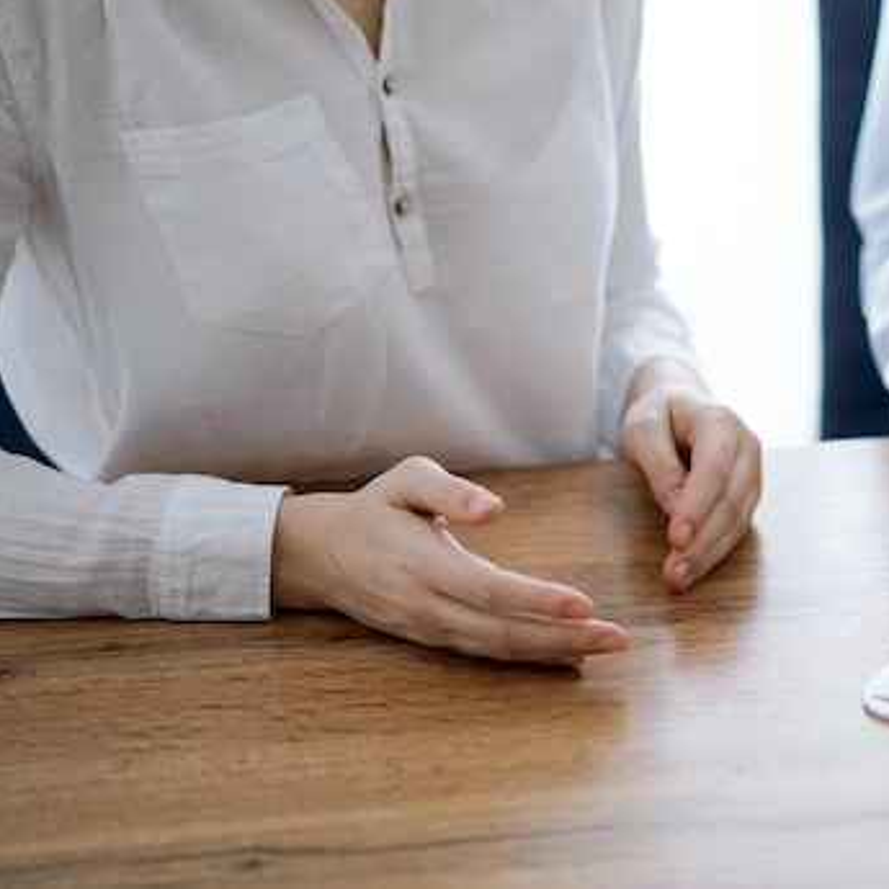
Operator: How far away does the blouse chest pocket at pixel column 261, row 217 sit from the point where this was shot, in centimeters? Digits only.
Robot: 124.6
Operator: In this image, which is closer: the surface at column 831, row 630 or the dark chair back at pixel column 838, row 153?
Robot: surface at column 831, row 630
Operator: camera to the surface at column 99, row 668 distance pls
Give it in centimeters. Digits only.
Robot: 111.1
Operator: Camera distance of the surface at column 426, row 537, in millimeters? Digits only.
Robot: 1121
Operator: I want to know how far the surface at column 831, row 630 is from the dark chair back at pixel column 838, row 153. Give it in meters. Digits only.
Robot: 0.553
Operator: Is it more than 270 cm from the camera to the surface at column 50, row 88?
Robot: no
